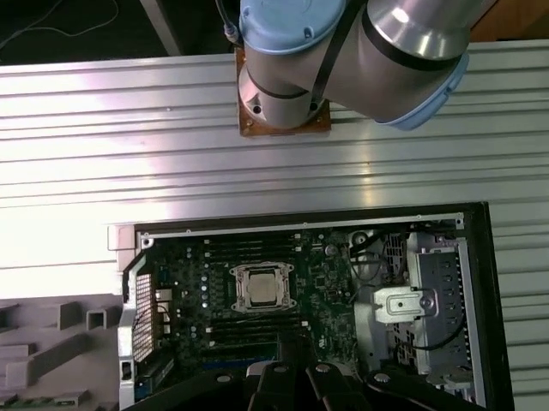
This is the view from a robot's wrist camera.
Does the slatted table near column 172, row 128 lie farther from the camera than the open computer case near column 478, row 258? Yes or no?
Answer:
Yes.
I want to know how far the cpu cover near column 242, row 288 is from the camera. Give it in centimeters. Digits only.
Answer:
53.5
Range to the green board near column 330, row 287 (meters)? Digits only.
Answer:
0.545
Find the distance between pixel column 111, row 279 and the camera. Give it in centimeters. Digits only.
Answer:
56.0
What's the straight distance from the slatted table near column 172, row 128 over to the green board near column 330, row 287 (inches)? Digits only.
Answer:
15.0
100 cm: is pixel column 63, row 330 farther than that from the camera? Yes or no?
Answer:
No.
